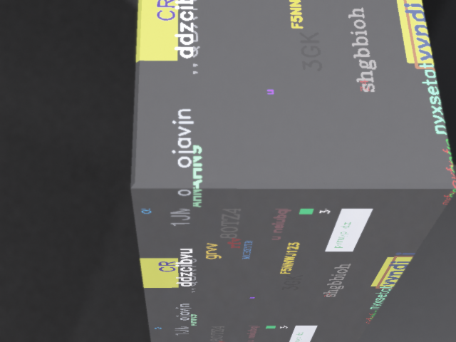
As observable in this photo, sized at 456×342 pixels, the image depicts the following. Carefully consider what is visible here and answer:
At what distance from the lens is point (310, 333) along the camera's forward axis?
22.3 centimetres

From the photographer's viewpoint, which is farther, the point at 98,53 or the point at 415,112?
the point at 98,53

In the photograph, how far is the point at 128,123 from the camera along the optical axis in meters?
0.469

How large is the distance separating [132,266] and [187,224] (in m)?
0.274

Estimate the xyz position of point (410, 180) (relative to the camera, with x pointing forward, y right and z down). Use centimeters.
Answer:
(14.5, 3.4, 0.2)

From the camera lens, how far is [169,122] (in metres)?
0.149

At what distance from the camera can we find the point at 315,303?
200mm

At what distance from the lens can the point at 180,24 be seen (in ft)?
0.528

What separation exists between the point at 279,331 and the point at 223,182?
0.296 feet

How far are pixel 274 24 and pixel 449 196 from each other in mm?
50

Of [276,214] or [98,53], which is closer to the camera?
[276,214]

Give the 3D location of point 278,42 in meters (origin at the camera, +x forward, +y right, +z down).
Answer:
(0.160, 0.011, -0.027)

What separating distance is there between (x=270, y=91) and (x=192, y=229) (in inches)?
1.27

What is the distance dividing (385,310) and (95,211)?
0.170m

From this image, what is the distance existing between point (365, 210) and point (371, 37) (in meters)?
0.037

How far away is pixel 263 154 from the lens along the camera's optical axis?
0.480 feet

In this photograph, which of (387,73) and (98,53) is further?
(98,53)

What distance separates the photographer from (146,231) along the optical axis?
15.9 centimetres

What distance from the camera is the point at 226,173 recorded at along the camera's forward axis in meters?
0.144

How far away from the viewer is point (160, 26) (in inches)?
6.31

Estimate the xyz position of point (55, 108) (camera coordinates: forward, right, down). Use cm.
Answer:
(47.2, -10.5, -3.8)
